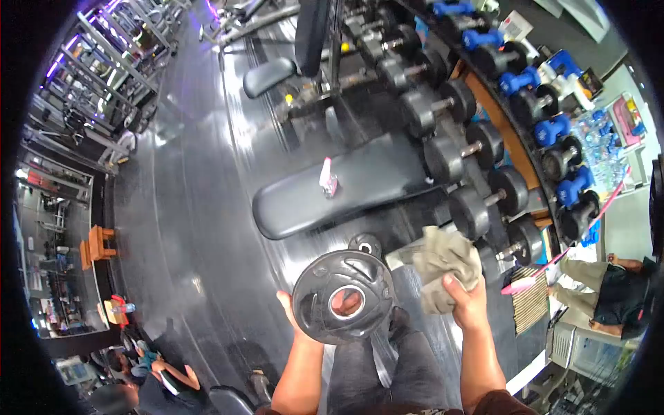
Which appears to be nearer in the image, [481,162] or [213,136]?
[481,162]

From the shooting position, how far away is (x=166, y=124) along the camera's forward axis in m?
1.630

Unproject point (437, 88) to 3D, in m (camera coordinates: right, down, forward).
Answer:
(0.442, -0.557, 0.797)

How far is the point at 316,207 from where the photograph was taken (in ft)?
3.162

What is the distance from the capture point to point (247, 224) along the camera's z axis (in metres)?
1.380

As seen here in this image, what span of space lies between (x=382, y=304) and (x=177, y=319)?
1885 mm

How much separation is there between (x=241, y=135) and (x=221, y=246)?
2.877ft

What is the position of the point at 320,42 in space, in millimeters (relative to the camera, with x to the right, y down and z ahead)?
(-109, -847, 833)

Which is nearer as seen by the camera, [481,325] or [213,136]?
[481,325]

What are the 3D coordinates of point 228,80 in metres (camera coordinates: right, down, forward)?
(-1.201, -1.369, 1.727)

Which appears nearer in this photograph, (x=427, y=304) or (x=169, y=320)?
(x=427, y=304)

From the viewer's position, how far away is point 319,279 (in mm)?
327

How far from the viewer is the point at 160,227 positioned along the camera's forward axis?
145.0 centimetres

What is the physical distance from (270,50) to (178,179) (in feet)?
5.400

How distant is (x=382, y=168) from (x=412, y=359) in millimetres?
759

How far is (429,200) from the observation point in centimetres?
131.8

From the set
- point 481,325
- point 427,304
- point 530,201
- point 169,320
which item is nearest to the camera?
point 481,325

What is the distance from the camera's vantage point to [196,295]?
1.314 meters

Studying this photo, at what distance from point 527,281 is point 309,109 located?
7.152 feet

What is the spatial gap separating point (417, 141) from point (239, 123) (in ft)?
4.725

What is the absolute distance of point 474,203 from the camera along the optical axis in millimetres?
582

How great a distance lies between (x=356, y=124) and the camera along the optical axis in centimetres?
141.9

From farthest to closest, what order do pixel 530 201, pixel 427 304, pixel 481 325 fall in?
pixel 530 201
pixel 427 304
pixel 481 325
